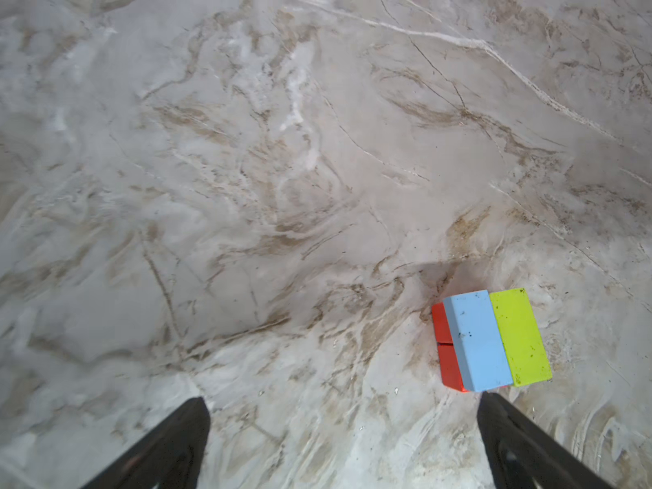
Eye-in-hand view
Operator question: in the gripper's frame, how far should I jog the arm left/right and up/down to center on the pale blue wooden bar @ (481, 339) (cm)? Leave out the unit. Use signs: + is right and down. [9.6, 4.5]
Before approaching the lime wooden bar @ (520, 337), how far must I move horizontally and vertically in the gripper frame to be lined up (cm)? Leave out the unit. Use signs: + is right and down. [12.5, 4.6]
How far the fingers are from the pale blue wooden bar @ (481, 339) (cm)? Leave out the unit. 13.5
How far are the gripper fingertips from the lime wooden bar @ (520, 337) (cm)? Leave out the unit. 15.9
